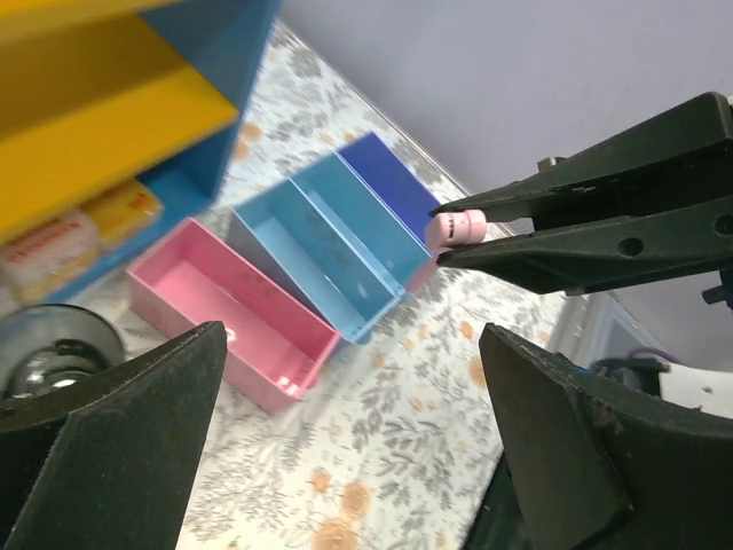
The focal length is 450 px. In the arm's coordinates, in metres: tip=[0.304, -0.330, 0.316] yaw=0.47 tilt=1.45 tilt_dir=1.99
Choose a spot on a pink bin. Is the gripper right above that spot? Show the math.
Pink bin: at (189, 281)
Spot straight below the gripper: (204, 468)
Error right in the picture ≈ -0.047 m
Error up in the picture ≈ 0.163 m
Picture right, in the arm's axes = (cos(yaw), sin(yaw)) = (cos(0.47), sin(0.47)) = (0.892, 0.453)
Picture up, in the arm's axes = (-sin(yaw), cos(yaw)) = (-0.453, 0.892)
Move = error right × picture right + error up × picture up = -0.047 × (0.892, 0.453) + 0.163 × (-0.453, 0.892) = (-0.116, 0.124) m
Goal = tip + move = (0.304, -0.330) + (-0.116, 0.124) = (0.188, -0.206) m
Distance to move = √((-0.116)² + 0.124²) = 0.170 m
Lined up (within 0.02 m)? 0.170 ≥ 0.02, so no
